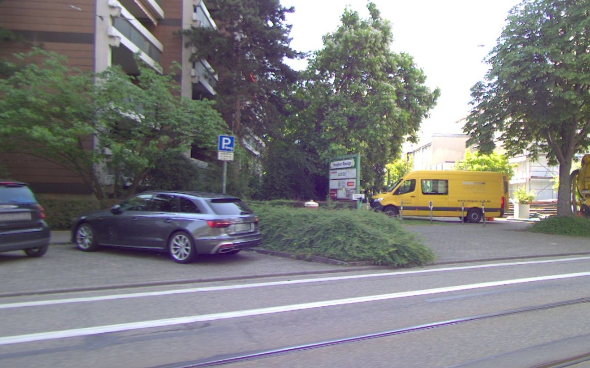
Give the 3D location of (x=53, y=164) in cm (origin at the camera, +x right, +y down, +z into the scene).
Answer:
(-912, -72, 1802)

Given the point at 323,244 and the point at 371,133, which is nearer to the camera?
the point at 323,244

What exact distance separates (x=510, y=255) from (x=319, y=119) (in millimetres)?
14777

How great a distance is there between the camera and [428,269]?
865cm

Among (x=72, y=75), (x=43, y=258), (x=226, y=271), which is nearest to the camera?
(x=226, y=271)

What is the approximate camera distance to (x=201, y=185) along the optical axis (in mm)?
20616

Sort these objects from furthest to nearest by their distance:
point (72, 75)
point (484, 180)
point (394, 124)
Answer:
point (394, 124)
point (484, 180)
point (72, 75)

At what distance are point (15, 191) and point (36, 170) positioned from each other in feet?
32.5

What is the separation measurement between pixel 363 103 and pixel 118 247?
16025 millimetres

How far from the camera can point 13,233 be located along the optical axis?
9111 millimetres

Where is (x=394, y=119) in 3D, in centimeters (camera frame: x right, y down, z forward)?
(578, -360, 2519)

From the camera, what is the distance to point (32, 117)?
13578 millimetres

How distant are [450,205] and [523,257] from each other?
11.6 m

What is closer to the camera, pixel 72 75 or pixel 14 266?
pixel 14 266

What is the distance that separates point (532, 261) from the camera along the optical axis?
32.4 ft

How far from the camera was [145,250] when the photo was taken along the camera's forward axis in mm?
10445

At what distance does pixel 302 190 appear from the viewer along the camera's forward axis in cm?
2594

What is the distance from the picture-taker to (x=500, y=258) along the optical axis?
10374 mm

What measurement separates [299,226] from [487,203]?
14575mm

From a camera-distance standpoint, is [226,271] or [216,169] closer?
[226,271]

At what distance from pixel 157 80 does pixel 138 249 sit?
552 cm

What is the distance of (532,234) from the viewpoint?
15.4 m

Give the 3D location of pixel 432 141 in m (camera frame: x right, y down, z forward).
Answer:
(16.57, -4.91, 51.53)
